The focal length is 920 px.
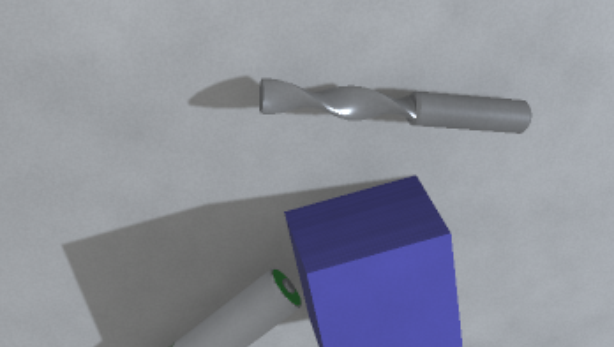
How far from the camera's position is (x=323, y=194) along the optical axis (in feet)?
0.87

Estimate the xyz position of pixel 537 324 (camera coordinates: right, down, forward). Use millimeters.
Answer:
(77, 51, 318)

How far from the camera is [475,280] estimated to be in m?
0.30

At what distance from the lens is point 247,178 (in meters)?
0.26

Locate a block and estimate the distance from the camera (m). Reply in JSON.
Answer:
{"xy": [376, 277], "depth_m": 0.250}

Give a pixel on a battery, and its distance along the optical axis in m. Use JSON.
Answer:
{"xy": [224, 333], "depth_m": 0.270}

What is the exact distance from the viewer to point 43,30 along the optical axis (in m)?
0.22

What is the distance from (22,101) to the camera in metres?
0.23

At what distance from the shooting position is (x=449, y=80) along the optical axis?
25.4cm

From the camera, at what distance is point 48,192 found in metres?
0.24

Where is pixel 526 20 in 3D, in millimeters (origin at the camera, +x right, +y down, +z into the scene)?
(58, -41, 249)

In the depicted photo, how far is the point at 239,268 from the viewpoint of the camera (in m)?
0.27
